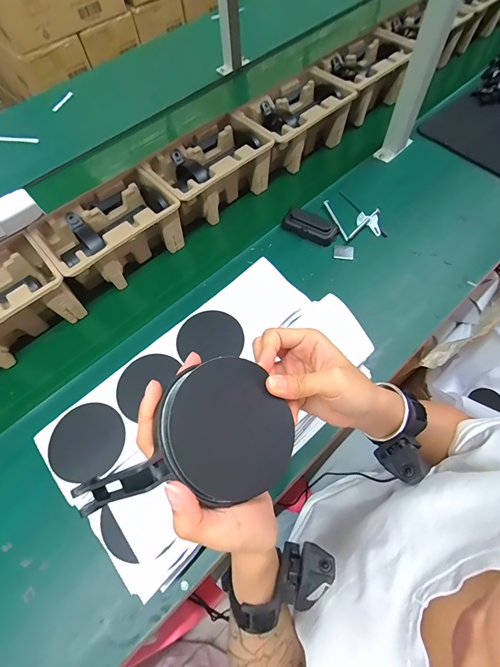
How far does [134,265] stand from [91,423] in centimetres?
34.5

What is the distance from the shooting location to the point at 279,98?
2.296 feet

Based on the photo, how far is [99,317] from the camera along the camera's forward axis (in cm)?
63.3

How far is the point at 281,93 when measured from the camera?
2.367ft

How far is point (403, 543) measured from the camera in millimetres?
270

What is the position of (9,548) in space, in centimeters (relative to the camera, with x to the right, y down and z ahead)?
(-31.9, 28.5, 43.1)

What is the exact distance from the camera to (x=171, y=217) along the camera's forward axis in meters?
0.582

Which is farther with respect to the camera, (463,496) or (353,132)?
(353,132)

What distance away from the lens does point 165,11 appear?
1515mm

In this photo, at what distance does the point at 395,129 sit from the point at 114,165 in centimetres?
160.1

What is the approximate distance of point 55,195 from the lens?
5.450 ft

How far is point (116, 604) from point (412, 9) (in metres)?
1.387

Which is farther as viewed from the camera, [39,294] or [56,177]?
[56,177]

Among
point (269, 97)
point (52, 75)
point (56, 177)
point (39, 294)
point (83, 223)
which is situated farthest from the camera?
point (56, 177)

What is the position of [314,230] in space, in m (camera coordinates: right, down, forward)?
(0.124, -0.198, 0.627)

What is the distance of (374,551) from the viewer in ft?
0.941

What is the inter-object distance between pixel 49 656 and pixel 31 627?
3.9cm

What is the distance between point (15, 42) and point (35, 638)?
1.848m

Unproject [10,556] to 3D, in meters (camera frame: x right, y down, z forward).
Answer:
(-0.313, 0.291, 0.425)

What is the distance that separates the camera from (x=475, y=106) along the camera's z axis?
85.8 centimetres

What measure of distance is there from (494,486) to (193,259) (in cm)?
62.6

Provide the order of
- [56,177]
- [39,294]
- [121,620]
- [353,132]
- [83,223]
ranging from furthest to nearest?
[56,177] > [353,132] > [83,223] > [39,294] > [121,620]

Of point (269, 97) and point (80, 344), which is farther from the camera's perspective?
point (269, 97)
